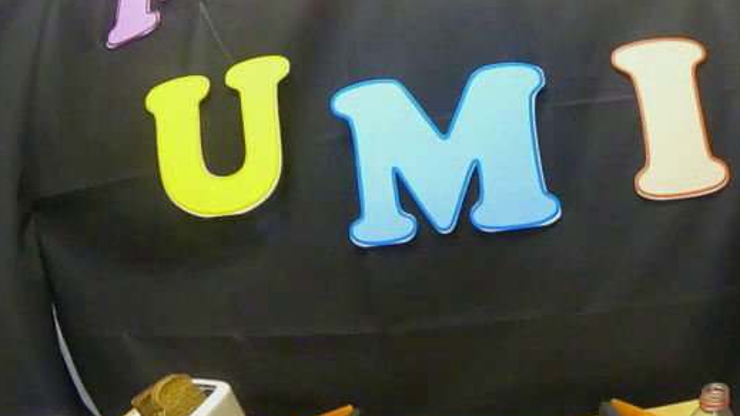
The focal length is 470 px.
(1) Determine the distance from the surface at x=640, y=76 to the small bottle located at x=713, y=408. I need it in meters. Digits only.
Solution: 0.592
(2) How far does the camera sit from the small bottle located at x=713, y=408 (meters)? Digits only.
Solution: 0.294
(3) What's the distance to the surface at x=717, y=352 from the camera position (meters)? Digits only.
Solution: 0.588
